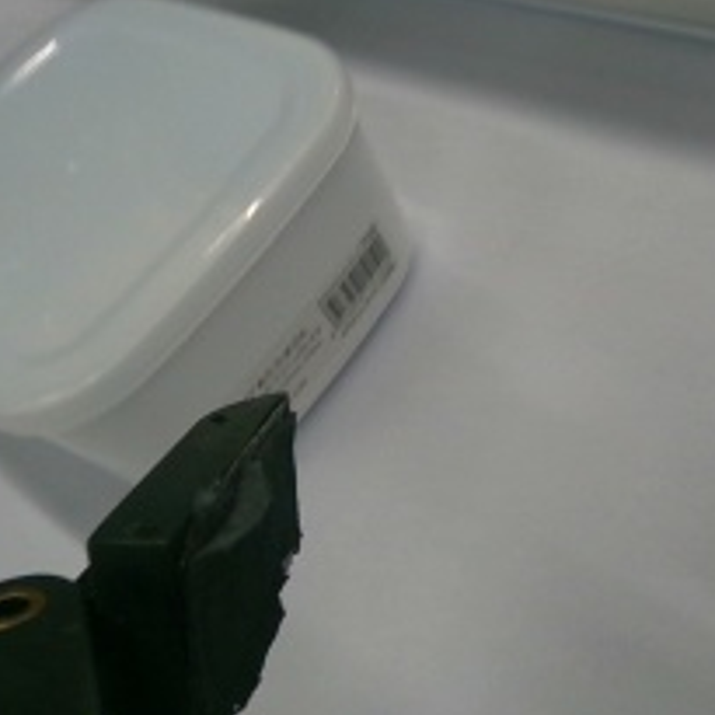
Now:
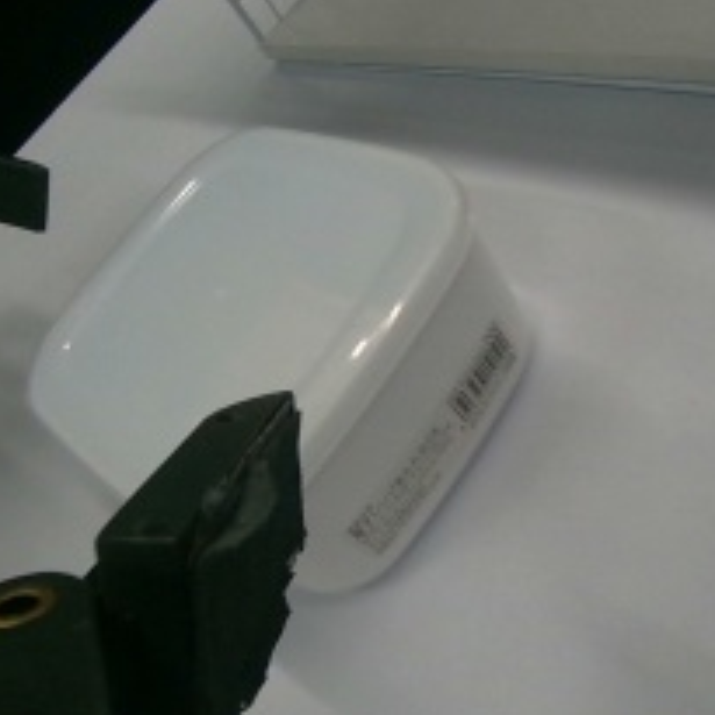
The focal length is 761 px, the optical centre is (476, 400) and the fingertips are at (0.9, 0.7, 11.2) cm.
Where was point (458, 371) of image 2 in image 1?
[331, 272]
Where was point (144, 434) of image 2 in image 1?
out of view
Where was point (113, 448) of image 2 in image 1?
out of view
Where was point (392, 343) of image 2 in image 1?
[252, 238]
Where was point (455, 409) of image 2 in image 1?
[325, 313]
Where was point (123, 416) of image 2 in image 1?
out of view
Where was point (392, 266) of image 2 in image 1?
[259, 156]
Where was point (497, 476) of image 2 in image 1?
[367, 388]
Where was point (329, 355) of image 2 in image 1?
[178, 247]
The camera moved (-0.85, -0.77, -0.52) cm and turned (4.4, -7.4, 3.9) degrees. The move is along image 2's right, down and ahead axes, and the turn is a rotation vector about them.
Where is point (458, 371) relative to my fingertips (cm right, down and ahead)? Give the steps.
In image 1: (331, 272)
Lens distortion: small
Corrected for the turn = (331, 272) rotated by (-4.4, 7.4, -3.9) degrees = (426, 340)
Parallax in x = 426 - 458 = -32 px
Pixels from centre = 426 - 476 = -50 px
Depth = (focal length × move right - pixels from centre × move ahead) / parallax = (761 × (-0.85) - (-50) × (-0.52)) / (-32) = (-646.85 - 26) / (-32) = -672.85 / (-32) = 21.0 cm
Right of the camera = (x - centre x) × depth / focal length = (458 - 476) × 21.0 / 761 = -0.5 cm
Down from the camera = (y - centre y) × depth / focal length = (371 - 400) × 21.0 / 761 = -0.8 cm
Offset = (right, down, depth) - fingertips = (-0.5, -0.8, 21.0) - (0.9, 0.7, 11.2) = (-1.4, -1.5, 9.8) cm
Between the fingers? no
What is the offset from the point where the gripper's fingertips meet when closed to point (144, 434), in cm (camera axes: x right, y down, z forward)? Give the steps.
In image 1: out of view, so can't triangulate
Depth ≈ 19.3 cm
Right of the camera = (x - centre x) × depth / focal length = (144 - 476) × 19.3 / 761 = -8.4 cm
Down from the camera = (y - centre y) × depth / focal length = (434 - 400) × 19.3 / 761 = 0.9 cm
Offset = (right, down, depth) - fingertips = (-8.4, 0.9, 19.3) - (0.9, 0.7, 11.2) = (-9.3, 0.2, 8.1) cm
Between the fingers? no
